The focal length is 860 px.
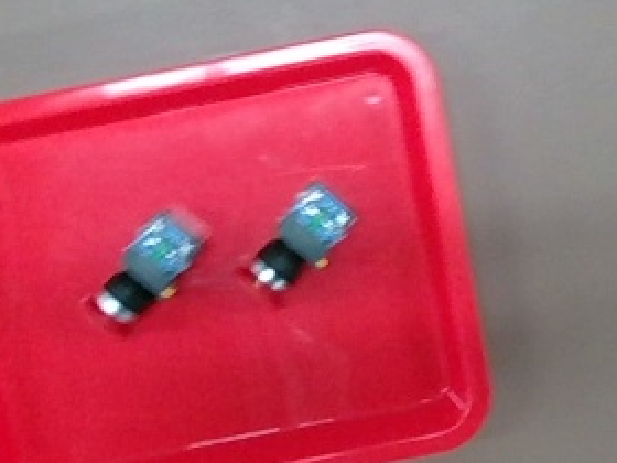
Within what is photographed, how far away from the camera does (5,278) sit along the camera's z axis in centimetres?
55.2

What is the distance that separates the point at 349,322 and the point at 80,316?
17.2 cm

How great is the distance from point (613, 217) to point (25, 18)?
39.0 cm

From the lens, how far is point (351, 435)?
0.55 metres

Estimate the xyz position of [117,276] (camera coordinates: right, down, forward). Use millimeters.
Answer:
(-115, 27, 524)

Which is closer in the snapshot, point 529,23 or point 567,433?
point 529,23

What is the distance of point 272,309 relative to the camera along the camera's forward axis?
0.55m

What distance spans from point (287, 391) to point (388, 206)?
13.7cm

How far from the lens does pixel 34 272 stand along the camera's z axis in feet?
1.81

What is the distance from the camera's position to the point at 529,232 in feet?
1.78

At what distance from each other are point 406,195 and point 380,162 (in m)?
0.03

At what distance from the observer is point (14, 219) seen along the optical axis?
54.6cm

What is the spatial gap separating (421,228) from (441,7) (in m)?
0.14

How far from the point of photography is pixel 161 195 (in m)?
0.54

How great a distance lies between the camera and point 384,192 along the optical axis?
540 millimetres

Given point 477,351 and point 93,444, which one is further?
point 93,444

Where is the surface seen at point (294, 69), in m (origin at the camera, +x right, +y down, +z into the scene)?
(-0.008, -0.096, 0.507)

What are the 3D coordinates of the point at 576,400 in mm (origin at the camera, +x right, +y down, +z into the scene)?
(177, 111, 559)

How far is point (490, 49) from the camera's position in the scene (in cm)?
52.8

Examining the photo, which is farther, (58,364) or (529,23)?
(58,364)

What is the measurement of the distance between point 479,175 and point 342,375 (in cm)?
15.7
